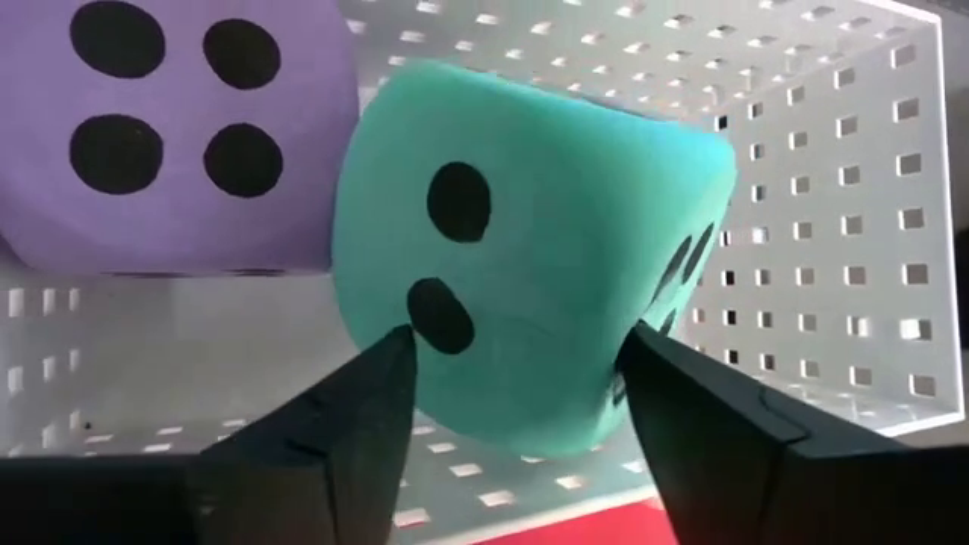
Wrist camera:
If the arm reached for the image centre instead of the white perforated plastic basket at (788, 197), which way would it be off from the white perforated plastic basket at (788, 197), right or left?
left

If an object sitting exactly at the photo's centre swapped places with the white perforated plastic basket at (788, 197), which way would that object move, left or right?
right

